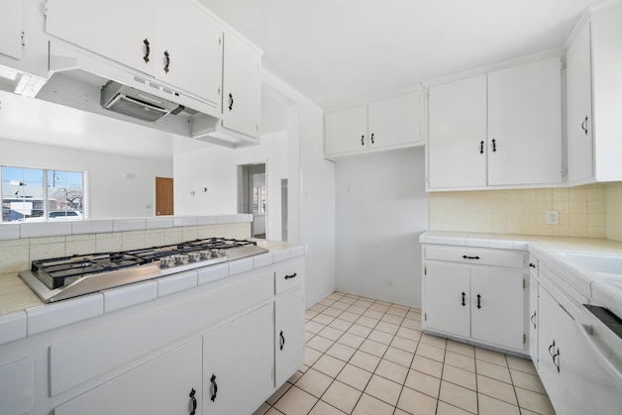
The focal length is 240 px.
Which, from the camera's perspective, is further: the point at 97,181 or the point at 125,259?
the point at 97,181

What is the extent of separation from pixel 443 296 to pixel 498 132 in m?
1.56

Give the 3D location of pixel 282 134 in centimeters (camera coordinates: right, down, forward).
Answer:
(-48, -124, 399)

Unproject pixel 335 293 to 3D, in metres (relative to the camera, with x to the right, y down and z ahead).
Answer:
(0.34, 1.21, 3.33)

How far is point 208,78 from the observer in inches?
59.7

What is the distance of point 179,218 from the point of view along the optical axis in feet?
5.03

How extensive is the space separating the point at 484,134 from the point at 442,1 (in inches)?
47.7

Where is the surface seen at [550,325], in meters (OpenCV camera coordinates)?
(1.34, 0.66, 1.34)

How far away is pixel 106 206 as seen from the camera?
2746 mm

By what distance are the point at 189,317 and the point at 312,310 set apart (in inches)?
80.3

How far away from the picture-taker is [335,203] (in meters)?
3.41

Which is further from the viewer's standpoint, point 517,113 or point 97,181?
point 97,181

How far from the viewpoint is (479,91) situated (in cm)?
220

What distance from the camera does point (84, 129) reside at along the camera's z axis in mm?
2119

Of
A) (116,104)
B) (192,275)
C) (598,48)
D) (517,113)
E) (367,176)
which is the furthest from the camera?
(367,176)

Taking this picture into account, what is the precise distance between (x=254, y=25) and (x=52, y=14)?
1108mm

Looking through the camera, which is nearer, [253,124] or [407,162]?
[253,124]

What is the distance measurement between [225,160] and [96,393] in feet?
14.1

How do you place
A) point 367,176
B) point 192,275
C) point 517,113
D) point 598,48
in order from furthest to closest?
point 367,176 > point 517,113 > point 598,48 > point 192,275

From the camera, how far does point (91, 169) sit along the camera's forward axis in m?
2.88

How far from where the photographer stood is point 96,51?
1052mm

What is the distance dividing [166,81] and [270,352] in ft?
5.38

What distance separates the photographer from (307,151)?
2795 millimetres
